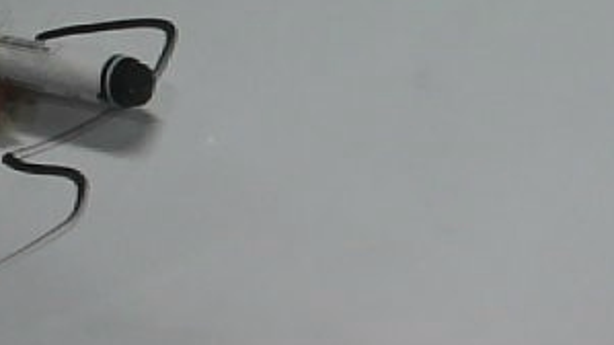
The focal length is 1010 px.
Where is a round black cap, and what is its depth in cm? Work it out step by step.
Location: (128, 81)
Endpoints: (103, 82), (155, 82)
Size in the image = 155 - 103 = 52 px
Real size: about 1.6 cm
Depth = focal length * real size / size in the image = 1010 * 1.6 / 52 = 31.1 cm
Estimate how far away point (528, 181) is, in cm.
27.7
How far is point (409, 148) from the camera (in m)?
0.292
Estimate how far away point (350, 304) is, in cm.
27.7
